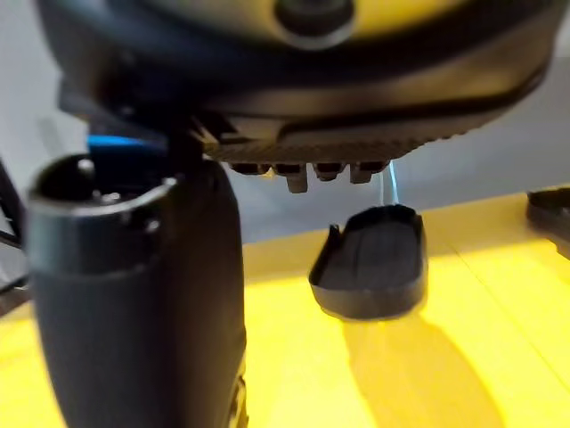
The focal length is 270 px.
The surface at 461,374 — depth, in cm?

22.1cm

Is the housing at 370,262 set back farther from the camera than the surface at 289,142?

yes

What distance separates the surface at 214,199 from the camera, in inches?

2.6in

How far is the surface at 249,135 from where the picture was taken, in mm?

60mm

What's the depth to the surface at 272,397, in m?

0.244m

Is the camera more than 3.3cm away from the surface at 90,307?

yes

